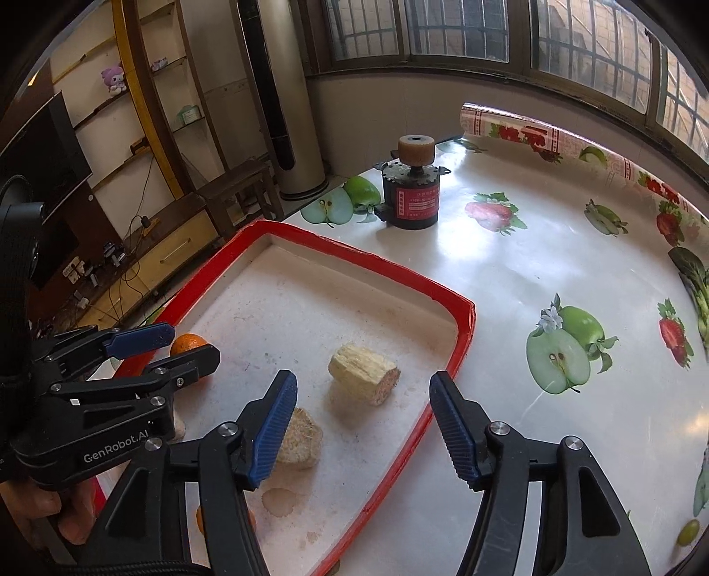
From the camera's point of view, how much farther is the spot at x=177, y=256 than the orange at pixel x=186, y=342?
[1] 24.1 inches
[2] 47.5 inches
2

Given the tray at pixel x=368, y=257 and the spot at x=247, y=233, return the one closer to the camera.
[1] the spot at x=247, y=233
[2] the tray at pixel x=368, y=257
2

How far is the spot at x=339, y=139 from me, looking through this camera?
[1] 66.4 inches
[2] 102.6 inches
1

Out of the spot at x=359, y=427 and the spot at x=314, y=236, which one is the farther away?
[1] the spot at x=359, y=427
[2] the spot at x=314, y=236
2

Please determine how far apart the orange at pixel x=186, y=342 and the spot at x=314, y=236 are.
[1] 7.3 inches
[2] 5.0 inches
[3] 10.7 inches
2

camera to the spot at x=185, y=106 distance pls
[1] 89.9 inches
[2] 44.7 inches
2

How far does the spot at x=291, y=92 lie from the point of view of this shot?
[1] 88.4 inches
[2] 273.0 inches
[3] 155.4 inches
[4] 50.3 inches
4

